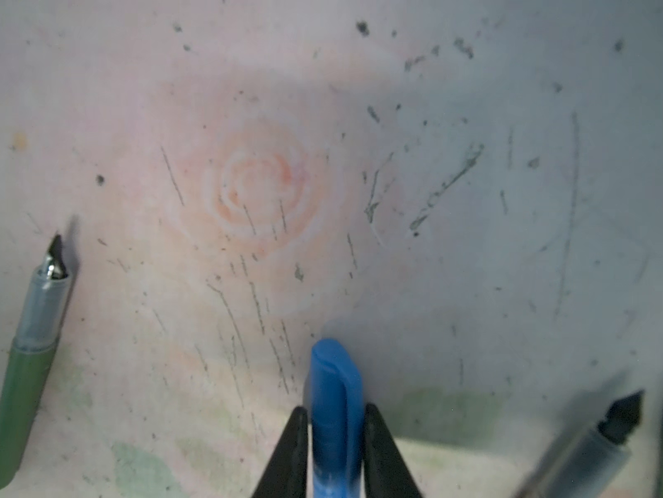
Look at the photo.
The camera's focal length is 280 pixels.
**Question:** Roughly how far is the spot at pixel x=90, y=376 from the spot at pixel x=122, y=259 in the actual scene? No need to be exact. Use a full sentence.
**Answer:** The spot at pixel x=90, y=376 and the spot at pixel x=122, y=259 sit about 2 in from each other.

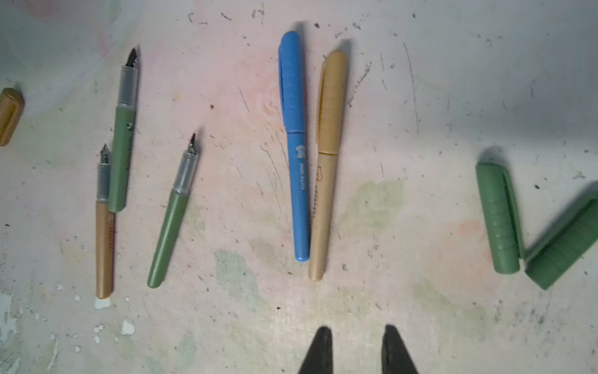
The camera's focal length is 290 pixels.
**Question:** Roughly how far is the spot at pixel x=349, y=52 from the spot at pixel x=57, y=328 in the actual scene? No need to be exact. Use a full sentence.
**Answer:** The spot at pixel x=349, y=52 and the spot at pixel x=57, y=328 sit about 15 in from each other.

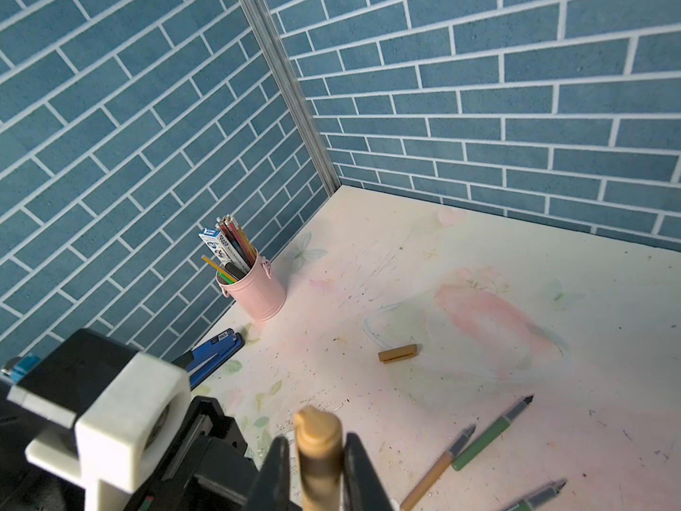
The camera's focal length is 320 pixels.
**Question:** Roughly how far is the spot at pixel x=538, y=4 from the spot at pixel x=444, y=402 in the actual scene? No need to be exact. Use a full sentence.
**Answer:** The spot at pixel x=538, y=4 and the spot at pixel x=444, y=402 sit about 17 in from each other.

